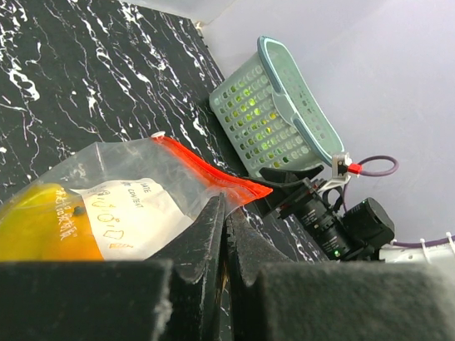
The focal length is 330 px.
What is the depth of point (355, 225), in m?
0.516
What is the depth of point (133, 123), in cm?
49.6
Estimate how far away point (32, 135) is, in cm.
35.9
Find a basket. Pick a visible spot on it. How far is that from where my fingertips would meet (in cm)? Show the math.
Where the fingertips would meet: pixel (223, 207), depth ≈ 14.9 cm
Basket: pixel (275, 124), depth ≈ 61.6 cm
Ahead = object depth - fingertip depth = 61.6 - 14.9 = 46.7 cm
Right of the fingertips ≈ 9.2 cm
Down from the fingertips ≈ -9.8 cm
Straight-line distance = √(ahead² + right² + down²) = √(46.7² + 9.2² + (-9.8)²) = 48.6 cm
